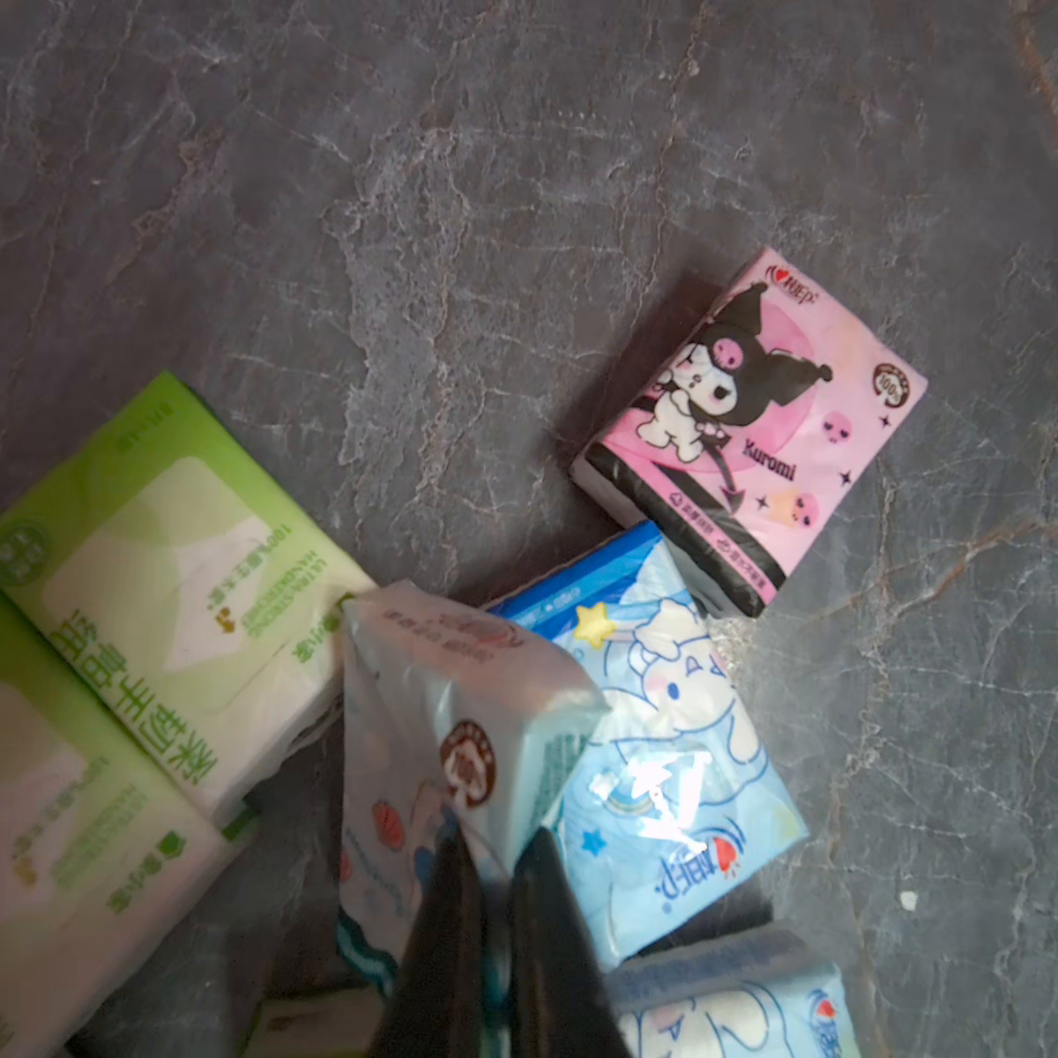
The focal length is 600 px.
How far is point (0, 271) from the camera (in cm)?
15.4
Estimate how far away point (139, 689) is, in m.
0.117
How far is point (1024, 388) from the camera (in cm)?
18.0
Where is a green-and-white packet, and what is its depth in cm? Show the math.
Position in the image: (178, 568)
Endpoints: (70, 461), (315, 727)
Size in pixels = sqrt((315 - 70)^2 + (727 - 461)^2) = 362 px
Physical size ≈ 7.2 cm
Distance from the camera = focal length * physical size / size in pixels = 600 * 7.2 / 362 = 11.9 cm
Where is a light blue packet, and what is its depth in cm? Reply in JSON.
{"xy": [670, 732], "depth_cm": 12.6}
